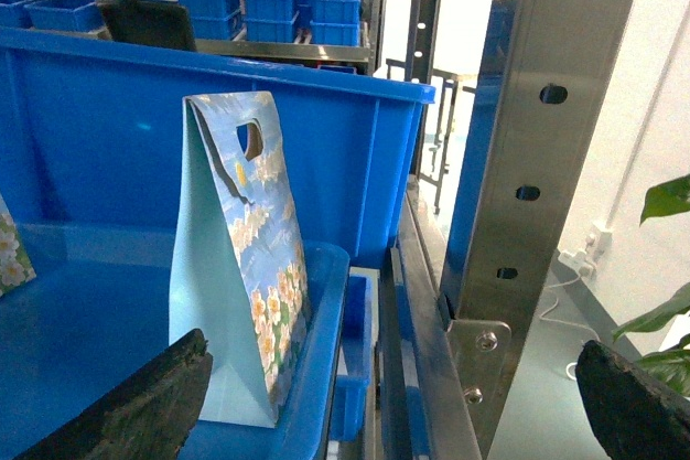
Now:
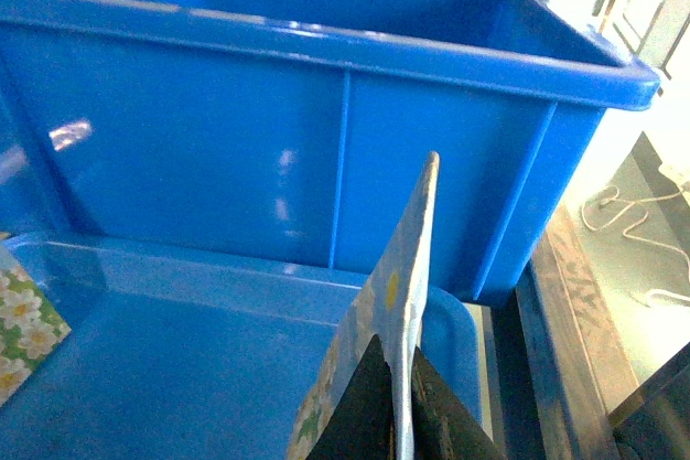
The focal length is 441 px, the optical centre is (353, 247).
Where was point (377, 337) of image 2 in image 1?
on the gripper
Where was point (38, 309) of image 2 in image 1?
[15, 250]
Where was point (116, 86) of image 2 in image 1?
[101, 96]
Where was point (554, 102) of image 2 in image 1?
[377, 99]
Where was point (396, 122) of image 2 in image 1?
[286, 118]
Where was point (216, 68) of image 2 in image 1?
[171, 83]
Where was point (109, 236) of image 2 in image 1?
[74, 220]
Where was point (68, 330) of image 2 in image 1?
[34, 275]
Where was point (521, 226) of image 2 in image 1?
[378, 193]
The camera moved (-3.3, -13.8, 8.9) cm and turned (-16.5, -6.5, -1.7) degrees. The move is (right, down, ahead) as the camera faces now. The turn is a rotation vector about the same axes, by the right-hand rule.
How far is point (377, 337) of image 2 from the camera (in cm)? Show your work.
Match in image 1: it moves with the camera, so can't triangulate
Estimated depth: about 9.4 cm
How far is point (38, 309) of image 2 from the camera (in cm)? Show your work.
Match in image 1: (15, 250)
Lens distortion: small
With the camera's turn undone = (15, 250) rotated by (16.5, 6.5, 1.7) degrees = (78, 115)
Parallax in y = 115 - 309 = -194 px
Pixels from centre = 115 - 247 = -132 px
Depth = (focal length * move down - pixels from centre * move ahead) / parallax = (441 * (-13.8) - (-132) * 8.9) / (-194) = (-6085.8 - (-1174.8)) / (-194) = -4911 / (-194) = 25.3 cm
